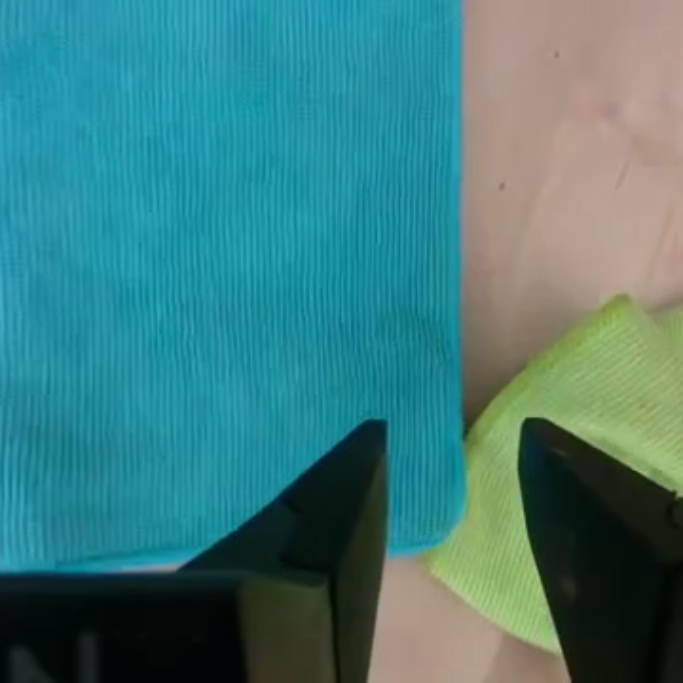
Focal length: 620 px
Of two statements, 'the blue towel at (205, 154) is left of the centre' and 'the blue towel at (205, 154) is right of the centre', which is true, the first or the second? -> The first
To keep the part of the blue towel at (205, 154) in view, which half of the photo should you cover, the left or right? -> Right
